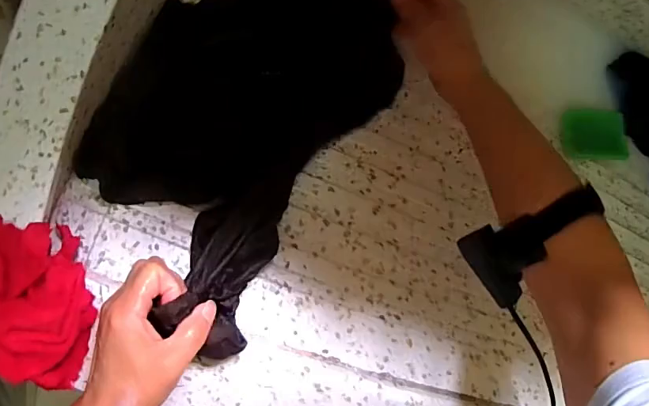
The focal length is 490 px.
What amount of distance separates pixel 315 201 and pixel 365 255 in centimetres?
6.7

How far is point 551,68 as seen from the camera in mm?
545

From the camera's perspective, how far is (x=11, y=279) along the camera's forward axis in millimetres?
322

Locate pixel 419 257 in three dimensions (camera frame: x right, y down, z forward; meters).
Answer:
(0.091, 0.053, 0.462)

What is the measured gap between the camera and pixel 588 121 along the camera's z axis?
540mm

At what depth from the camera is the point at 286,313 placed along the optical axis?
412 millimetres

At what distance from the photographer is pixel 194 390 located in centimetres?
38.3

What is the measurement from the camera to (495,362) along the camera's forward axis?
45.3 cm

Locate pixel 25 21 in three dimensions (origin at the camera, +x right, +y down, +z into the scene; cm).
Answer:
(-22.6, -13.5, 29.7)

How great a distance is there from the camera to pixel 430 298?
45.4cm

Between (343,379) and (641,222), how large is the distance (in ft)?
1.61

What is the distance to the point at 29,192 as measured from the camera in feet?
1.07

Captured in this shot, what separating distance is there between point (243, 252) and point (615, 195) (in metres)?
0.52

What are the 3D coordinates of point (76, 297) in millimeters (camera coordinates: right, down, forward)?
(-190, 72, 333)

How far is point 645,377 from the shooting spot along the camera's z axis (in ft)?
0.71
